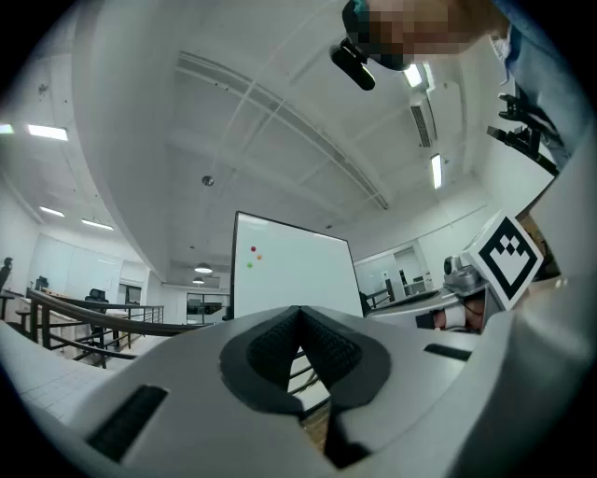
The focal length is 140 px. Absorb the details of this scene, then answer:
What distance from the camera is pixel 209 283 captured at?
504.2cm

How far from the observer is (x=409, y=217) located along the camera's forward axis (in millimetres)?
3611

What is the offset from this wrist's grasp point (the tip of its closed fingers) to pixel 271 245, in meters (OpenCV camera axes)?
(-0.187, -0.016, 0.809)

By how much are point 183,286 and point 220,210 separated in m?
4.138

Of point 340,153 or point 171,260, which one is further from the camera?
point 171,260

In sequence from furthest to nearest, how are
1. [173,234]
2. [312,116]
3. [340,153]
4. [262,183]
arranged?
[173,234] > [262,183] > [340,153] > [312,116]

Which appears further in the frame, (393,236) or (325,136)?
(393,236)

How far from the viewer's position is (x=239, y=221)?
32.86 inches

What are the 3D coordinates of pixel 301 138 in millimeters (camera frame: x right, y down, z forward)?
(49, -1737, 2119)

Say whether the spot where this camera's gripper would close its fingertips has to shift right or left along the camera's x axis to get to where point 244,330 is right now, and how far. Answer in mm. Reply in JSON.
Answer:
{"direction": "left", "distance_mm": 35}

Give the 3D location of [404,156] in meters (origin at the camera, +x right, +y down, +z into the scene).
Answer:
(2.379, -1.879, 2.465)

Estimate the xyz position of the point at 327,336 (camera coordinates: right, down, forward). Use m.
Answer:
(0.016, 0.055, 0.070)

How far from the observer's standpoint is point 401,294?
172.17 inches

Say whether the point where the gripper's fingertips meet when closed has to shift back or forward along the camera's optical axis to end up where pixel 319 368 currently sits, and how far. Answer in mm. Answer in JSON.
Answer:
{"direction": "back", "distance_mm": 36}

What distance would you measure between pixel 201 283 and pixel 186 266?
3.030 feet

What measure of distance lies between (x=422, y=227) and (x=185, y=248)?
7486 mm

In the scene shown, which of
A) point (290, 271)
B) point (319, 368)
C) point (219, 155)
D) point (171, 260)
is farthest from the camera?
point (171, 260)

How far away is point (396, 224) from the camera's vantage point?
3845 millimetres

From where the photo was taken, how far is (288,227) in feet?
3.533

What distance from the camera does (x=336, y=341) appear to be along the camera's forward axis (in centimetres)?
6.4

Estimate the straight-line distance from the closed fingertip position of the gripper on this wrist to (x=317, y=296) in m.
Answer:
0.954

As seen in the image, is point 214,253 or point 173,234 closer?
point 173,234

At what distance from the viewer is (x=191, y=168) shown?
2.129 meters

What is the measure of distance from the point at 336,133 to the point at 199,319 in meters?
7.082

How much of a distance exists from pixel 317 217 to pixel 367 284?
3214mm

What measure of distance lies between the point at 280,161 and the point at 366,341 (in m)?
2.908

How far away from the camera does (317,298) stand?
0.974m
